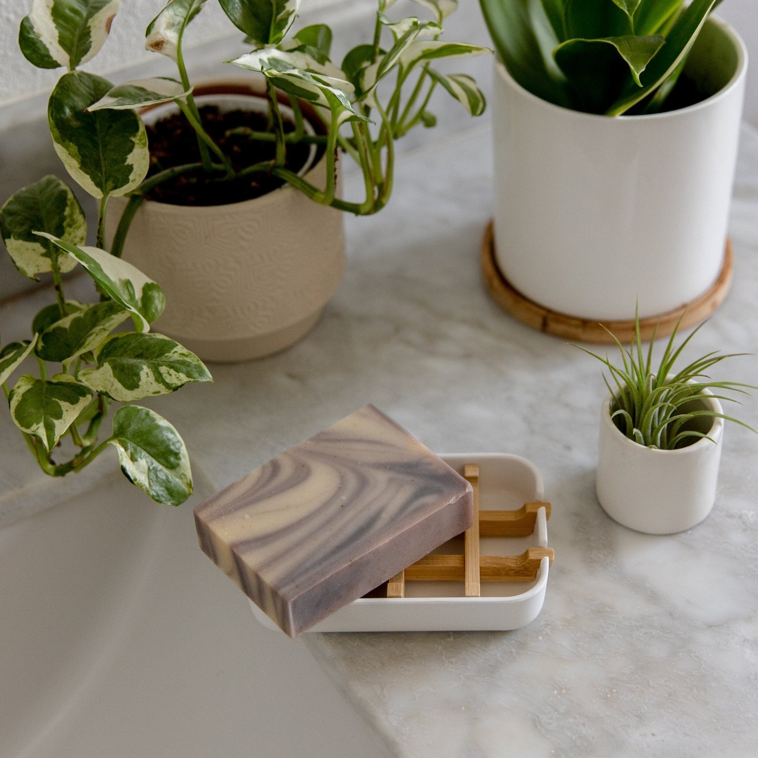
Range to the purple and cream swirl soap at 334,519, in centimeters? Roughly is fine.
61

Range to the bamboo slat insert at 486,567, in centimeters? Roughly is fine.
64

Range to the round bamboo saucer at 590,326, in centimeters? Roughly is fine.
75

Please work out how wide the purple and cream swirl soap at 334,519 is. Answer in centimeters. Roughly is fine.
7

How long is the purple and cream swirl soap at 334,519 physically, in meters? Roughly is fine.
0.11

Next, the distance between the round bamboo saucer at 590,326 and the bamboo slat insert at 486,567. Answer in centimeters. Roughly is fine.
17

